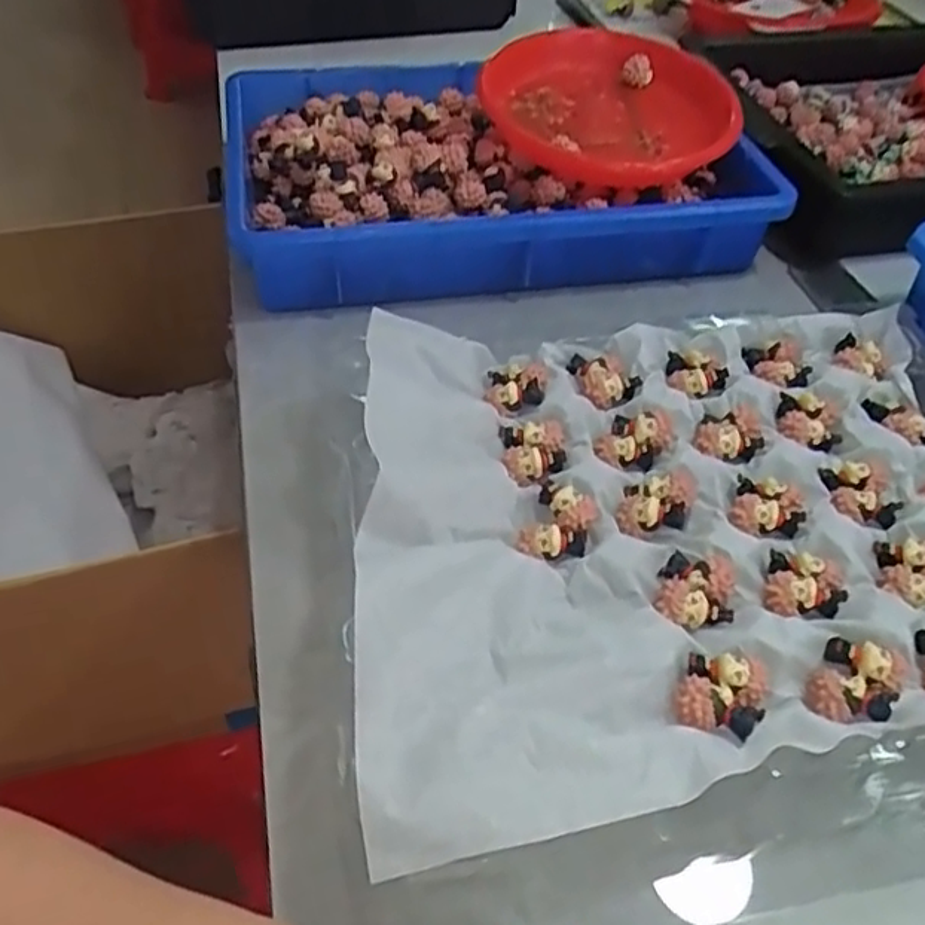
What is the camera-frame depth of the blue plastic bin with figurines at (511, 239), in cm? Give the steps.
Edges: (225, 214), (796, 189)
Physical span across the view ≈ 42.4 cm
Span in the image = √((796 − 225)² + (214 − 189)²) = 572 px
Focal length ≈ 830 px
Depth = focal length × physical span / span in the image = 830 × 42.4 / 572 = 61.5 cm
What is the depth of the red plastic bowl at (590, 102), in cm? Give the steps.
Edges: (481, 107), (741, 107)
Physical span across the view ≈ 18.4 cm
Span in the image = 741 − 481 = 260 px
Depth = focal length × physical span / span in the image = 830 × 18.4 / 260 = 58.7 cm
